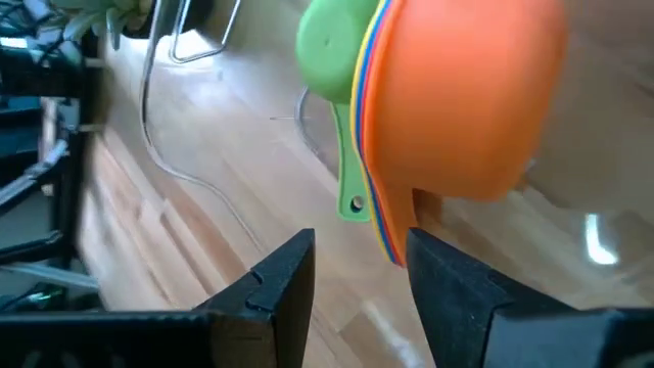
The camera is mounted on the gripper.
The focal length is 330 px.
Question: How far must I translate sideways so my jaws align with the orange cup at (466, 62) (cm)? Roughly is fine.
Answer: 3 right

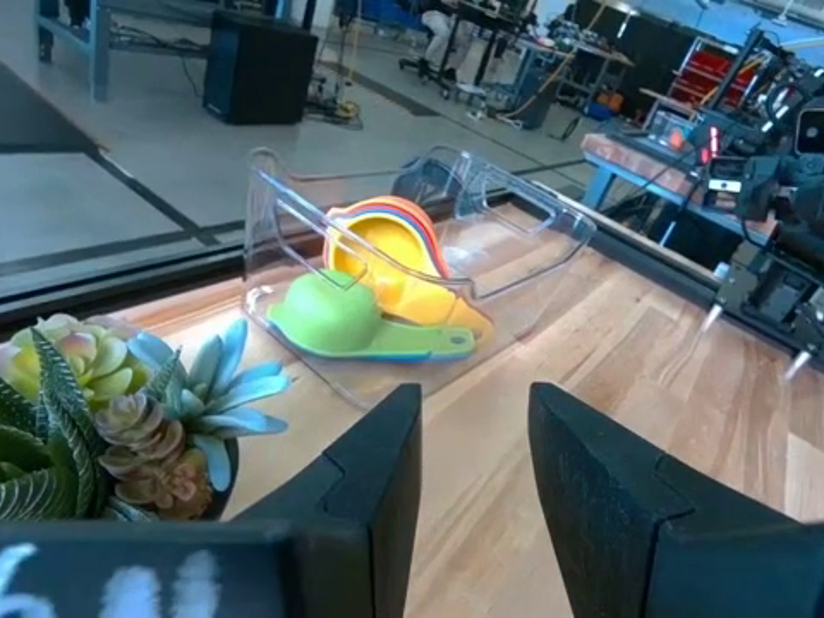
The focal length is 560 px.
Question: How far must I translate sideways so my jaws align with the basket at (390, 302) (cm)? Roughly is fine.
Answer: 4 left

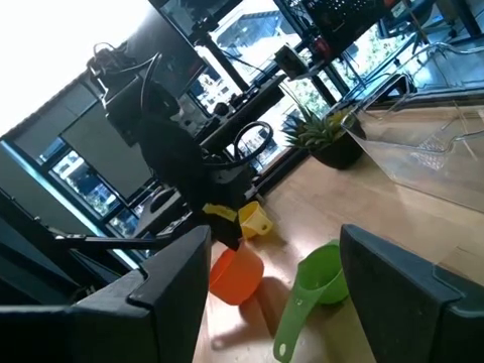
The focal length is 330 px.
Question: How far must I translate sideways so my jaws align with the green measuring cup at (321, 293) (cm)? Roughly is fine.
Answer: 6 right

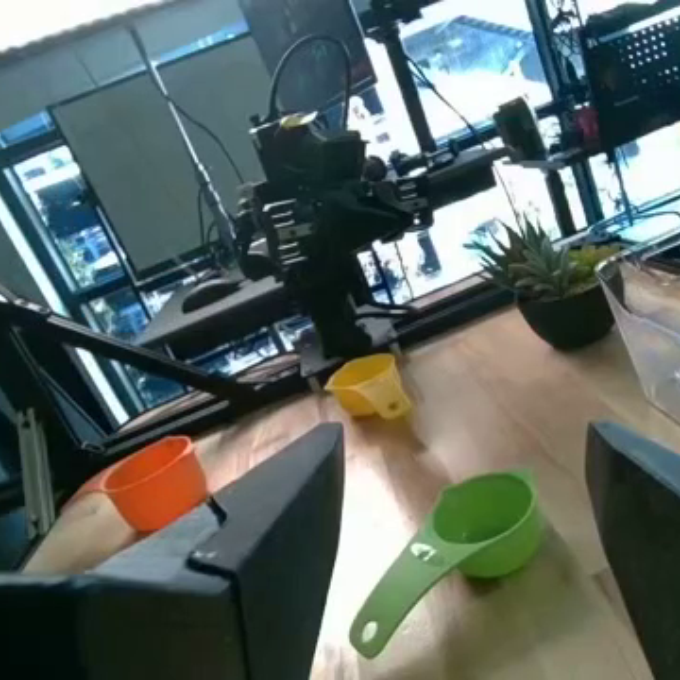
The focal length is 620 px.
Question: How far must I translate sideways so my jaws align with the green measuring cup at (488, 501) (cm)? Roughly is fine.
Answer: 4 right

